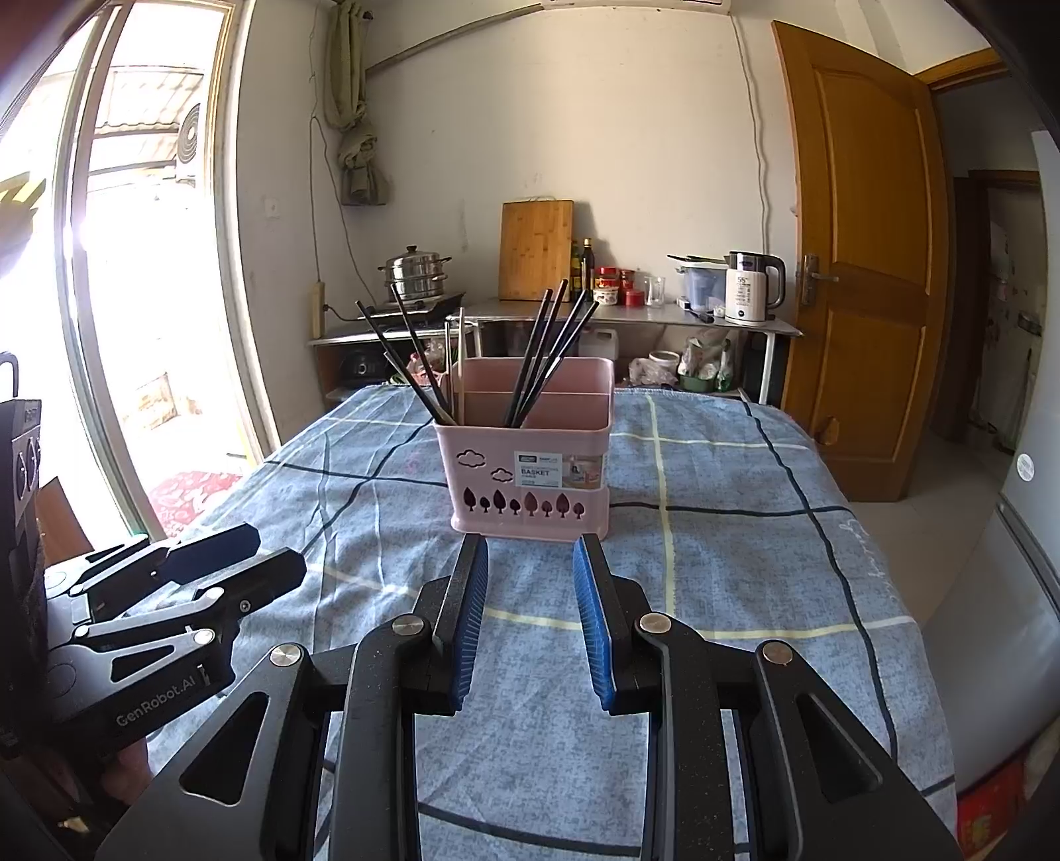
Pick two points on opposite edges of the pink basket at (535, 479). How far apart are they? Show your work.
Actual size ≈ 13.8 cm
Edges: (440, 444), (607, 450)
Size in pixels = √((607 − 440)² + (450 − 444)²) = 167 px
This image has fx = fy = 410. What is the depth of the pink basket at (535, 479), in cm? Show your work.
Depth = focal length × actual size / size in pixels = 410 × 13.8 / 167 = 33.9 cm
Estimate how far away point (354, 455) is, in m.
0.515
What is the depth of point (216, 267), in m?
1.056
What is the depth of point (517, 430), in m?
0.318
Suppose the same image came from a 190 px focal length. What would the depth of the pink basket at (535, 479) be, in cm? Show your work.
Depth = focal length × actual size / size in pixels = 190 × 13.8 / 167 = 15.7 cm
